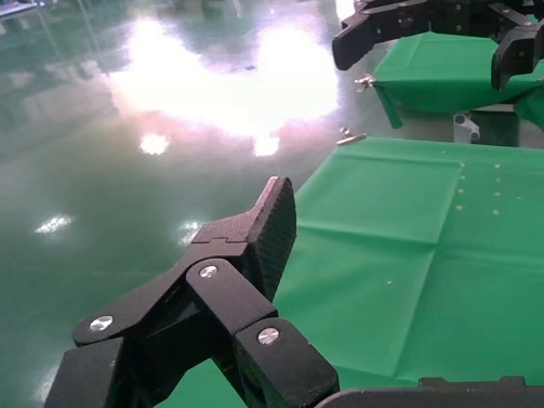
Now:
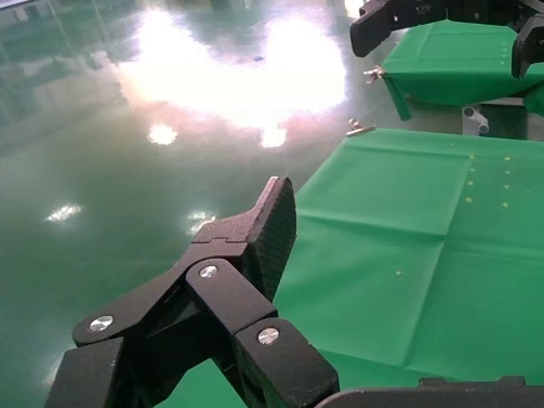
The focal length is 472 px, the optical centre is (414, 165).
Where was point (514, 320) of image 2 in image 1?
[505, 328]
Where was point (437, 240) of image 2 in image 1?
[428, 249]
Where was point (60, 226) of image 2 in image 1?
[49, 238]
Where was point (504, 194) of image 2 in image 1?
[495, 201]
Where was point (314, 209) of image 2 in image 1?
[305, 218]
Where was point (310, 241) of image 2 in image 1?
[302, 251]
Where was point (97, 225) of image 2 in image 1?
[88, 237]
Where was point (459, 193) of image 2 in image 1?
[450, 200]
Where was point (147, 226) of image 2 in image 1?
[138, 237]
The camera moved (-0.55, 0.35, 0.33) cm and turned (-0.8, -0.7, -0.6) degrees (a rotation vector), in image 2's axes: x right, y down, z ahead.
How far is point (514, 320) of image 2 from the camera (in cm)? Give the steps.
In image 1: (505, 328)
Lens distortion: small
Corrected for the turn = (505, 328) rotated by (0.8, 0.7, 0.6) degrees = (509, 322)
Shift in x = 509 - 514 = -5 px, too small to triangulate
Depth ≈ 67.7 cm
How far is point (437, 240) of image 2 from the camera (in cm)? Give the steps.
In image 1: (428, 249)
Lens distortion: small
Corrected for the turn = (428, 249) rotated by (0.8, 0.7, 0.6) degrees = (433, 242)
Shift in x = 433 - 437 = -4 px, too small to triangulate
Depth ≈ 81.7 cm
